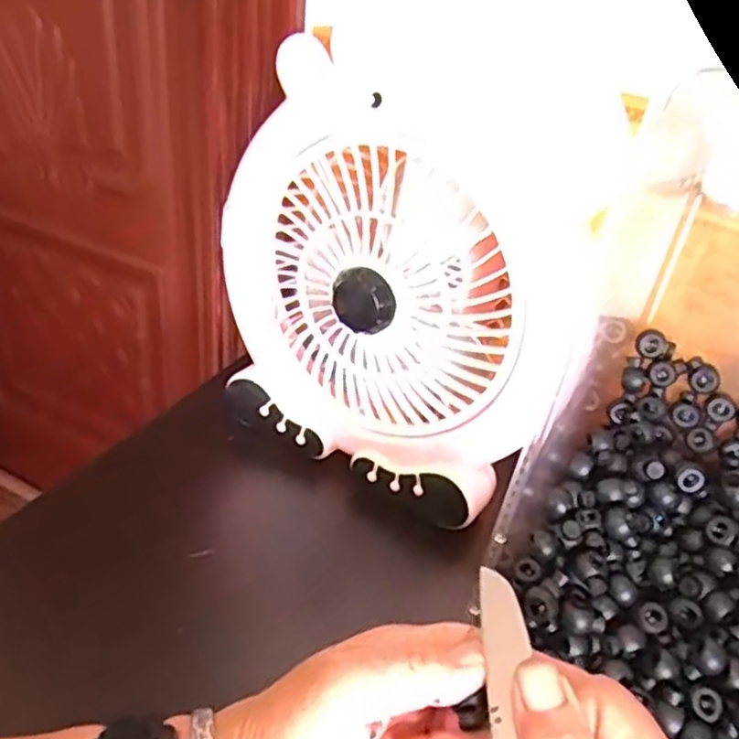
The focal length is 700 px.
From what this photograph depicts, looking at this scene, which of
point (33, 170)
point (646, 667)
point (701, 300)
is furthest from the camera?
point (33, 170)

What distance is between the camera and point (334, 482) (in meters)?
0.48

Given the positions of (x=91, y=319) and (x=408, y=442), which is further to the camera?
(x=91, y=319)

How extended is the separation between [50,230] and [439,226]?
877 millimetres

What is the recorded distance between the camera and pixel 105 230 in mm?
1078

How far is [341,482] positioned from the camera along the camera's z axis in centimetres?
47.9

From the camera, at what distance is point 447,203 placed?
0.42 metres

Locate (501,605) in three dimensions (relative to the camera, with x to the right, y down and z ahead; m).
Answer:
(0.051, 0.090, 0.267)

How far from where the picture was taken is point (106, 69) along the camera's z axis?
0.84 m

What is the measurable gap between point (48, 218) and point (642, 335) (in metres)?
0.99

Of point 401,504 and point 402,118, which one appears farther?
point 401,504

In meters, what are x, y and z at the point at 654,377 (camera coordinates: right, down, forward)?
(0.171, 0.005, 0.417)

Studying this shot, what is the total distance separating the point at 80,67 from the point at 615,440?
2.530ft

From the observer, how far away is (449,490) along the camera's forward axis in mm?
435

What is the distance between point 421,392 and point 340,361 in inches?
2.22

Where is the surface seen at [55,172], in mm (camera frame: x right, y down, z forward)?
(-466, -292, 1031)

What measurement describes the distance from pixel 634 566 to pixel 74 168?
92.2cm

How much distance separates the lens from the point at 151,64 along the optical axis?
0.84 m

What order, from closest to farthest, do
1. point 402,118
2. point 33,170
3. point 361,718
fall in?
point 361,718, point 402,118, point 33,170

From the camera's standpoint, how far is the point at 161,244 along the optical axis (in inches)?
41.38

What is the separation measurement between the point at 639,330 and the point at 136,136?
735 millimetres

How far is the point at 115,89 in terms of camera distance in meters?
0.86

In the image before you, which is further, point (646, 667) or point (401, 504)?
point (401, 504)
